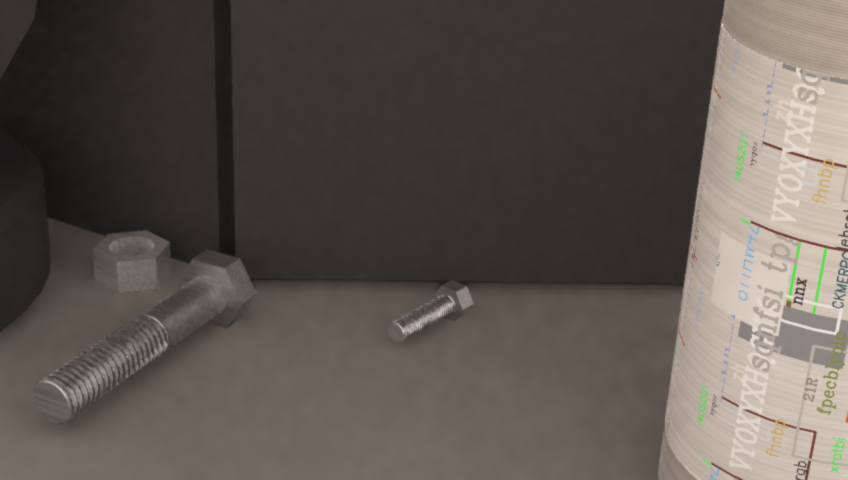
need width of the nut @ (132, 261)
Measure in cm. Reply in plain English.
About 2.2 centimetres.
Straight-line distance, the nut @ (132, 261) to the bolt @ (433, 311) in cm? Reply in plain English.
Straight line: 8.8 centimetres.
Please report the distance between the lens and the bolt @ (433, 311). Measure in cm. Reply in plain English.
About 37.4 centimetres.
